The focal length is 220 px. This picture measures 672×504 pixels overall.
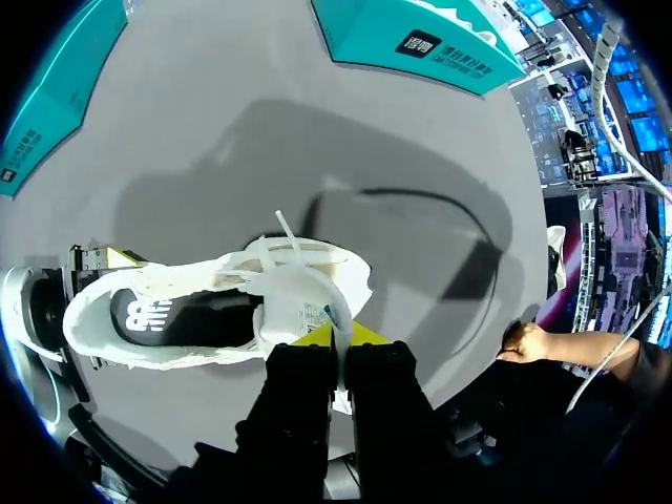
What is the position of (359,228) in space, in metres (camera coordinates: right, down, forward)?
(0.021, -0.016, 0.252)

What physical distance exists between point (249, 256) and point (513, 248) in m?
0.488

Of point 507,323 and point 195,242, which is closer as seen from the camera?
point 195,242

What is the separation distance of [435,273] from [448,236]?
0.192 ft

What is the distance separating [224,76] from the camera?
194 millimetres

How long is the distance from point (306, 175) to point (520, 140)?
0.598 metres

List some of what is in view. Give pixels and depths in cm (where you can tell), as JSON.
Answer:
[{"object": "dark insole", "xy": [173, 313], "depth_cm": 17.4}, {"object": "white tongue", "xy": [295, 309]}]

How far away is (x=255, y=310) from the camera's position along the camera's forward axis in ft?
0.615

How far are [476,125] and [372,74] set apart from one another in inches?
9.18

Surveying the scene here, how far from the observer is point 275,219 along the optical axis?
0.222 meters

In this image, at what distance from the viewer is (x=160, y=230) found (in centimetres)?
17.9

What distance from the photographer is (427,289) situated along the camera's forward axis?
0.286 metres

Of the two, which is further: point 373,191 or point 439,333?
point 439,333

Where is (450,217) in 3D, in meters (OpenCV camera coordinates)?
(0.163, -0.036, 0.301)

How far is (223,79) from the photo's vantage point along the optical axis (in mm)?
194

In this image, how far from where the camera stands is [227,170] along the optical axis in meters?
0.204

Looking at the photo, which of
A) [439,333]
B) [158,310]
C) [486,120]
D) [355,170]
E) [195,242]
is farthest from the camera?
[486,120]

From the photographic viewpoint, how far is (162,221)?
18.0cm
